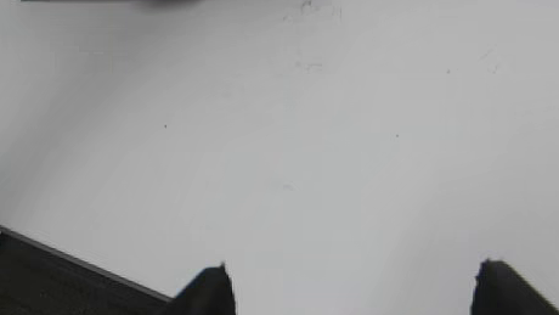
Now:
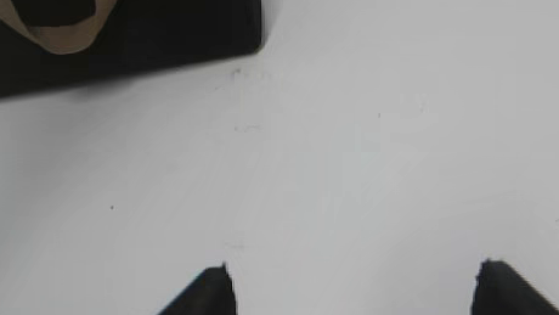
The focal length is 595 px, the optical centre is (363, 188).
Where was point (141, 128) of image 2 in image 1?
[204, 49]
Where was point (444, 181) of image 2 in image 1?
[504, 152]
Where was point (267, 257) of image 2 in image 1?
[311, 201]
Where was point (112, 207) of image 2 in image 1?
[166, 125]
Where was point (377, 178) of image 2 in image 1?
[435, 137]
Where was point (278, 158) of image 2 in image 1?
[337, 101]
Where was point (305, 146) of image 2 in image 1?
[366, 93]
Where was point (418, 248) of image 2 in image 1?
[465, 218]
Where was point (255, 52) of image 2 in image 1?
out of view
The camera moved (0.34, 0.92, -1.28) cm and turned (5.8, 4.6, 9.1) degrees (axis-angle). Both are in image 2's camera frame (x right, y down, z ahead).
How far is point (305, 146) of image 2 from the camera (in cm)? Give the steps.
In image 1: (366, 93)
Lens distortion: small
With the camera's turn undone = (366, 93) rotated by (-5.8, -4.6, -9.1) degrees = (308, 158)
Parallax in y = 158 - 146 = 12 px
Pixels from centre = 158 - 188 = -30 px
Depth = (focal length * move down - pixels from centre * move ahead) / parallax = (595 * 0.92 - (-30) * (-1.28)) / 12 = (547.4 - 38.4) / 12 = 509 / 12 = 42.4 cm
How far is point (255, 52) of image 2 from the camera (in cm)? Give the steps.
In image 1: out of view, so can't triangulate
Depth ~ 47.1 cm
